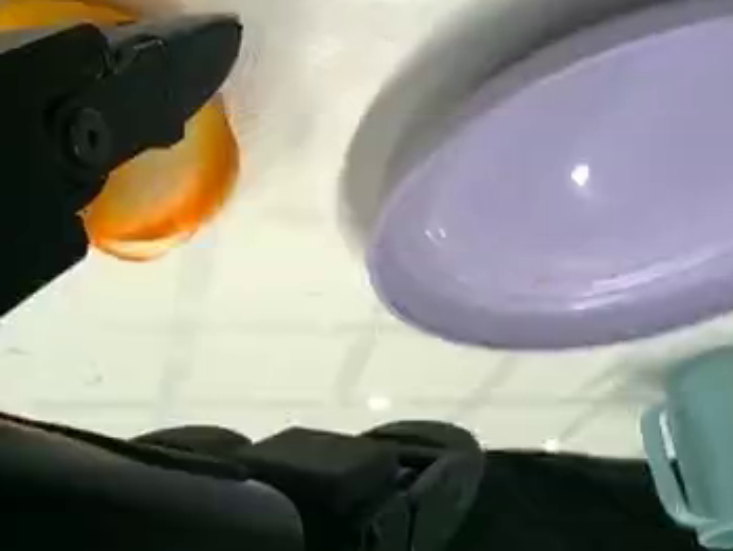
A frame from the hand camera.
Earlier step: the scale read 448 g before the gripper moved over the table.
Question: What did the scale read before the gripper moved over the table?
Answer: 448 g

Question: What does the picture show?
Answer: A black gripper is over a shiny white surface with a shallow purple dish, an orange object partly hidden by one of its fingers, and part of a teal cup with a handle.

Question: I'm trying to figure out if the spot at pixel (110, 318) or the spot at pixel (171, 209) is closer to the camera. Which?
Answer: The spot at pixel (171, 209) is the nearer one.

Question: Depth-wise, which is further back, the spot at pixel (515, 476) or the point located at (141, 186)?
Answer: Farther: the spot at pixel (515, 476)

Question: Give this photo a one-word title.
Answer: Tableware

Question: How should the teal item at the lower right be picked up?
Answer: Grip it by its handle or side wall and keep it upright.

